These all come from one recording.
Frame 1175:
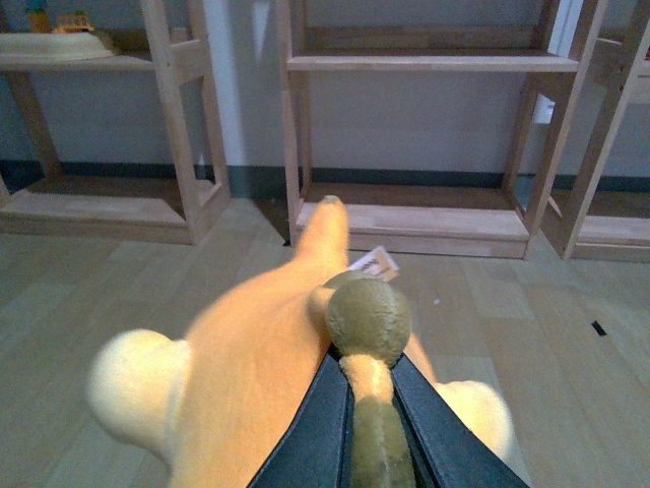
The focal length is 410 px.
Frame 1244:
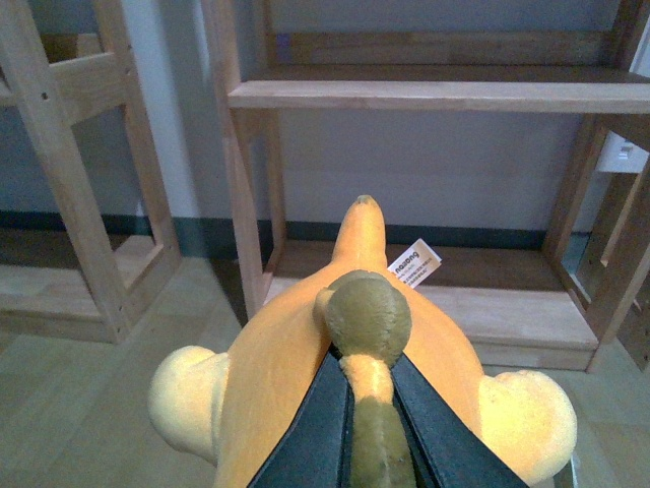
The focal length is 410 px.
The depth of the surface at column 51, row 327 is 835 mm.
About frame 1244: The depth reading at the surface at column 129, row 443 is 640 mm.
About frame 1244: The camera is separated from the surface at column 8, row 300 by 836 mm.
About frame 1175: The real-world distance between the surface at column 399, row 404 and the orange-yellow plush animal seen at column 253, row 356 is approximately 60 mm.
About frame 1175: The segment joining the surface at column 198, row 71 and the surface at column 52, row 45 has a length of 364 mm.
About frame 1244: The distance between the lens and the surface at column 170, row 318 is 864 mm.
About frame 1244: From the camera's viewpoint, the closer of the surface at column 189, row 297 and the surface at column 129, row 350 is the surface at column 129, row 350.
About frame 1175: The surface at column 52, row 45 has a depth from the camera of 1037 mm.
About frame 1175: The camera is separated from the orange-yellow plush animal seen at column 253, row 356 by 123 mm.
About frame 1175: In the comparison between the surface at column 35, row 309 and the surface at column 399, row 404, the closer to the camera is the surface at column 399, row 404.
